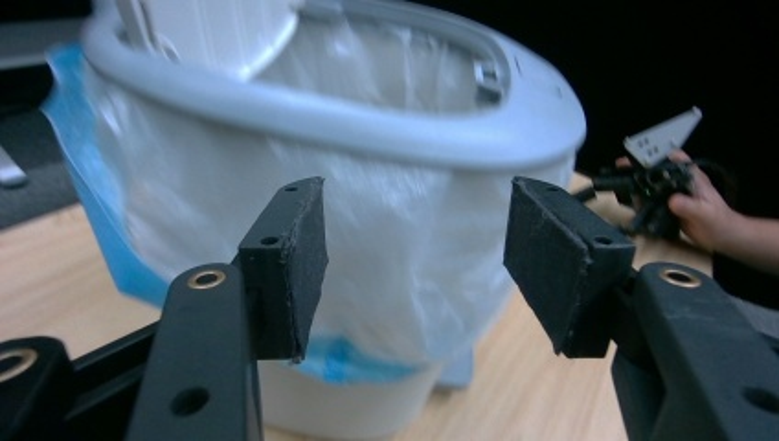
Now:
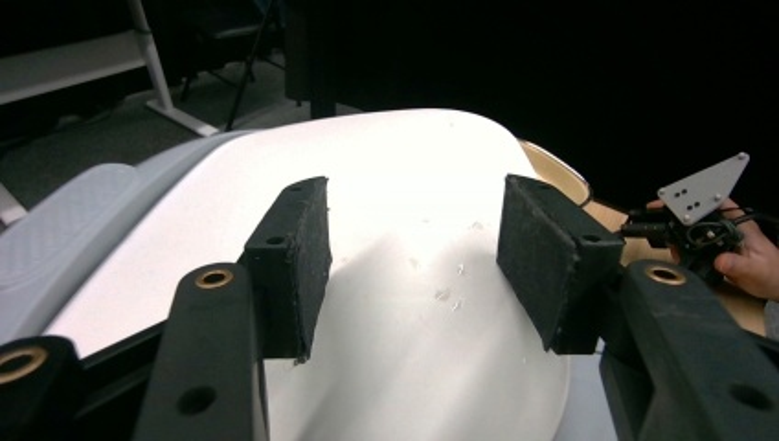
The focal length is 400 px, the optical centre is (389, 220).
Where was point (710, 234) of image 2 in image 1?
[665, 174]
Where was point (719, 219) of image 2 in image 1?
[673, 161]
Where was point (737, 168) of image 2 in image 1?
[691, 123]
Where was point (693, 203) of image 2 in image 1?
[653, 150]
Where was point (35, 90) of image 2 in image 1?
[42, 59]
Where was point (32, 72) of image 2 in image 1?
[41, 41]
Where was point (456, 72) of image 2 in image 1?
hidden
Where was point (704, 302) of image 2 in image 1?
on the gripper
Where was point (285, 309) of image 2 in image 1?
on the gripper
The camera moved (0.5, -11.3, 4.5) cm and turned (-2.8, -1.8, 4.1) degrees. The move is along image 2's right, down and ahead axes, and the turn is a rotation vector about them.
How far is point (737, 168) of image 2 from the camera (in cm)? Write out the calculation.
Match in image 1: (691, 123)
Lens distortion: small
Without the rotation = (691, 123) rotated by (2.8, 1.8, -4.1) degrees = (707, 77)
Parallax in y = 77 - 168 = -91 px
Pixels from centre = 77 - 220 = -143 px
Depth = (focal length * move down - pixels from centre * move ahead) / parallax = (400 * (-11.3) - (-143) * 4.5) / (-91) = (-4520 - (-643.5)) / (-91) = -3876.5 / (-91) = 42.6 cm
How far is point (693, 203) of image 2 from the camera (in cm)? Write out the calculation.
Match in image 1: (653, 150)
Lens distortion: small
Without the rotation = (653, 150) rotated by (2.8, 1.8, -4.1) degrees = (668, 108)
Parallax in y = 108 - 203 = -95 px
Pixels from centre = 108 - 220 = -112 px
Depth = (focal length * move down - pixels from centre * move ahead) / parallax = (400 * (-11.3) - (-112) * 4.5) / (-95) = (-4520 - (-504)) / (-95) = -4016 / (-95) = 42.3 cm
